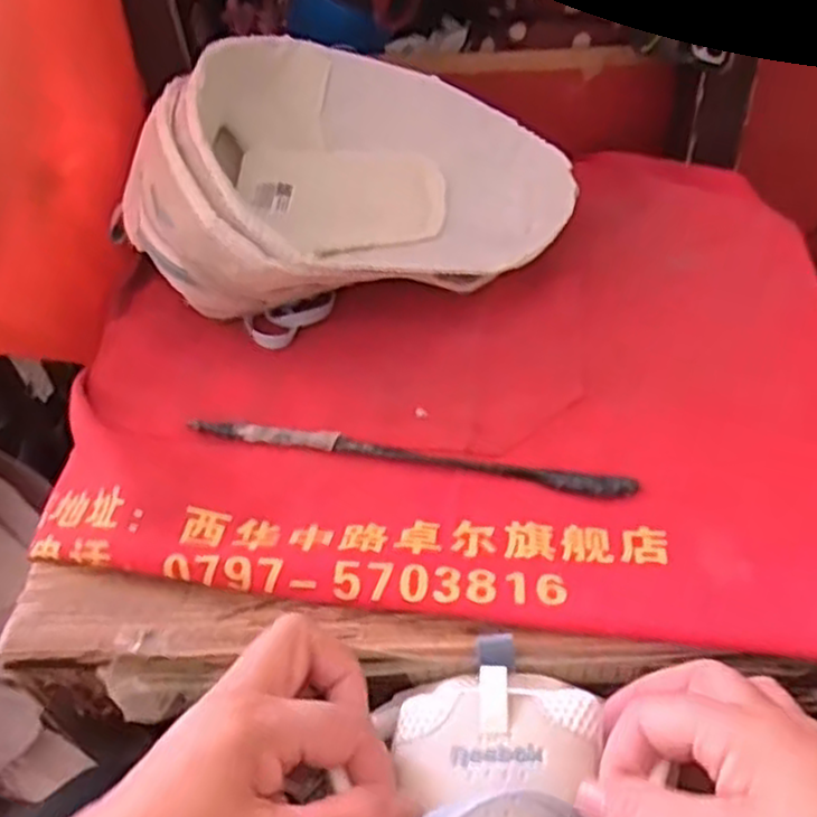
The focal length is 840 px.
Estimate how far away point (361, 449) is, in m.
0.436
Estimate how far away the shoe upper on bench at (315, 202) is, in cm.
50.2
